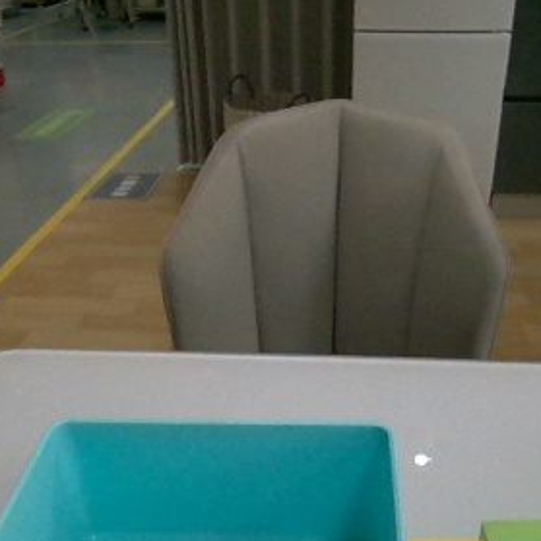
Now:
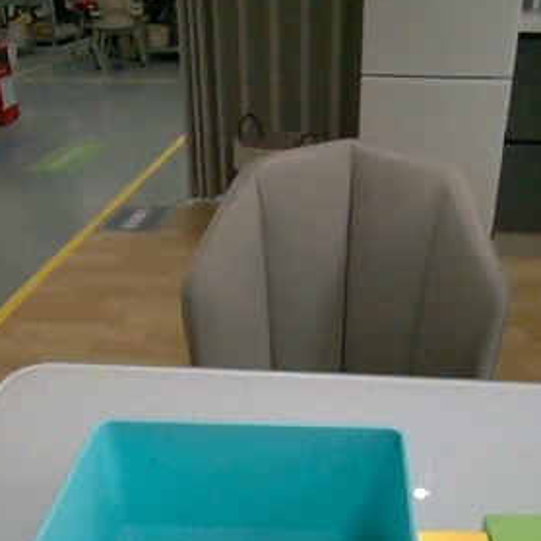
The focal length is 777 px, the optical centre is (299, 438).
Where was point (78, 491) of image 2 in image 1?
[30, 503]
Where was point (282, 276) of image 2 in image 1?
[265, 250]
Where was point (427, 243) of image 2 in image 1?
[421, 212]
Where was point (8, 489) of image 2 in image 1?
out of view
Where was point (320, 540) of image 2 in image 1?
out of view
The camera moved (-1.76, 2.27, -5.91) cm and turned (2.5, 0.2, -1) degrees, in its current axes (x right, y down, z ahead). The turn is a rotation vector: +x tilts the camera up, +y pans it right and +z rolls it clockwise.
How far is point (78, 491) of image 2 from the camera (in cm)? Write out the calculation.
Match in image 1: (30, 503)
Lens distortion: small
With the camera's turn undone = (30, 503) rotated by (-2.5, -0.2, 1) degrees = (24, 533)
Parallax in x = 24 - 78 = -54 px
Pixels from centre = 24 - 299 = -275 px
Depth = (focal length * move right - pixels from centre * move ahead) / parallax = (777 * (-1.76) - (-275) * (-5.91)) / (-54) = (-1367.52 - 1625.25) / (-54) = -2992.77 / (-54) = 55.4 cm
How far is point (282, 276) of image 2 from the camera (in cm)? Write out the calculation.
Match in image 1: (265, 250)
Lens distortion: small
With the camera's turn undone = (265, 250) rotated by (-2.5, -0.2, 1) degrees = (266, 285)
Parallax in x = 266 - 282 = -16 px
Pixels from centre = 266 - 299 = -33 px
Depth = (focal length * move right - pixels from centre * move ahead) / parallax = (777 * (-1.76) - (-33) * (-5.91)) / (-16) = (-1367.52 - 195.03) / (-16) = -1562.55 / (-16) = 97.7 cm
